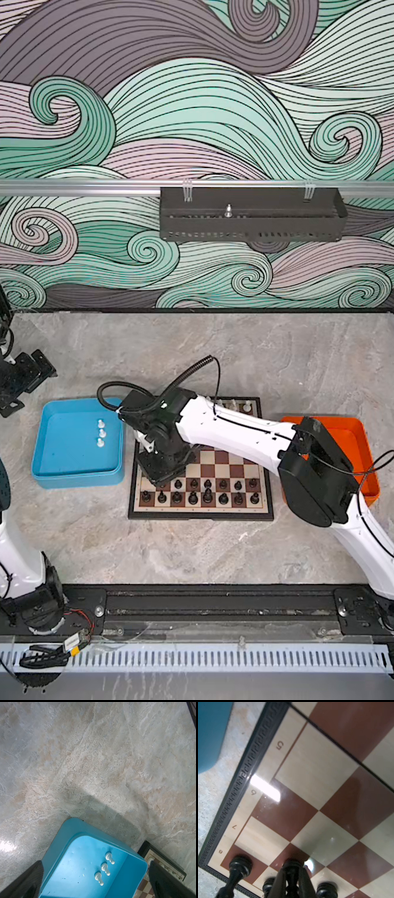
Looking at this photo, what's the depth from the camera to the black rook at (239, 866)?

Somewhere near 10.3 cm.

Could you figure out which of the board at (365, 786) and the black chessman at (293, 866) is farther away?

My answer is the black chessman.

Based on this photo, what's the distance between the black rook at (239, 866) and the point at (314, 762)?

Estimated: 9.0 cm.

